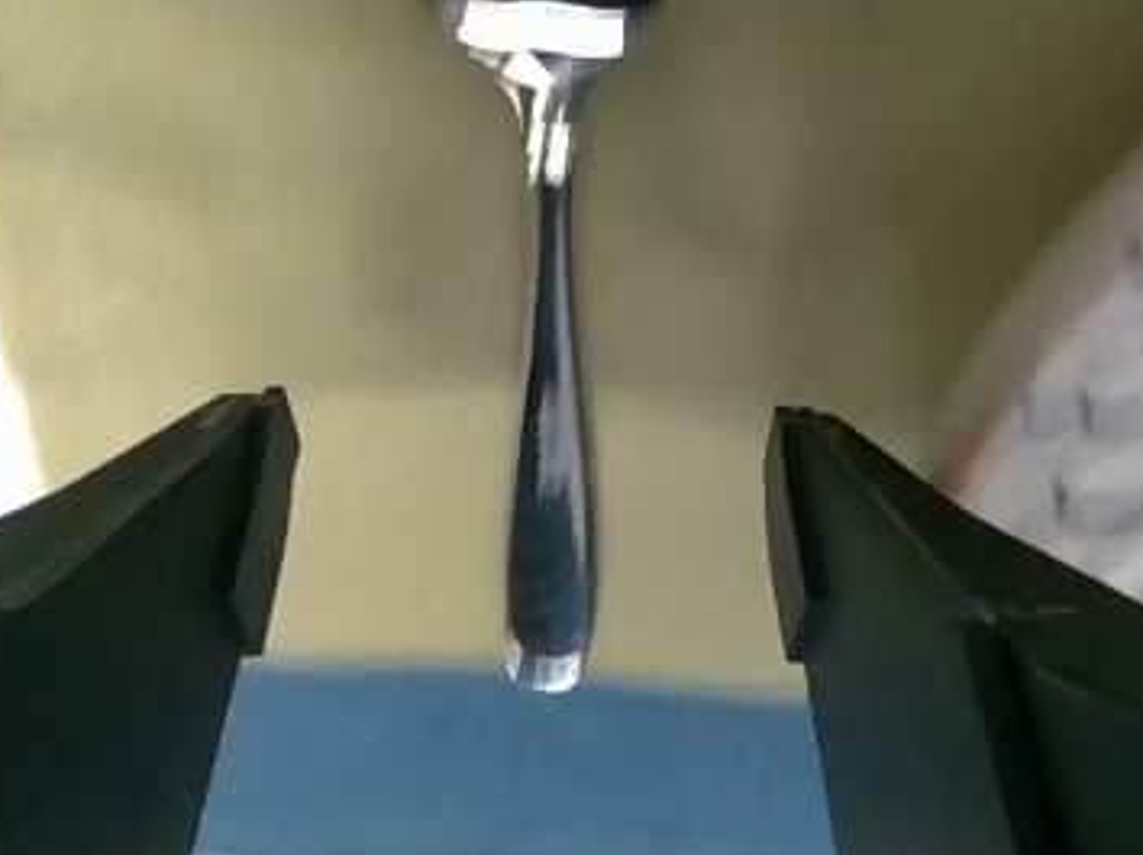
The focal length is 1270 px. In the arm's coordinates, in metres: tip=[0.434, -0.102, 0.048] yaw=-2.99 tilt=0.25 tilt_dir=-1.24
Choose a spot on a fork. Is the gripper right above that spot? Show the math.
Fork: pixel (547, 117)
Spot straight below the gripper: (536, 303)
Offset right in the image ≈ 0.001 m
Offset up in the image ≈ 0.029 m
Image right, in the arm's axes = (cos(yaw), sin(yaw)) = (cos(-2.99), sin(-2.99)) = (-0.989, -0.151)
Image up, in the arm's axes = (-sin(yaw), cos(yaw)) = (0.151, -0.989)
Move = offset right × image right + offset up × image up = 0.001 × (-0.989, -0.151) + 0.029 × (0.151, -0.989) = (0.003, -0.029) m
Goal = tip + move = (0.434, -0.102) + (0.003, -0.029) = (0.437, -0.131) m
Length of the move = √(0.003² + (-0.029)²) = 0.029 m
Lined up (within 0.02 m)? 0.029 ≥ 0.02, so no
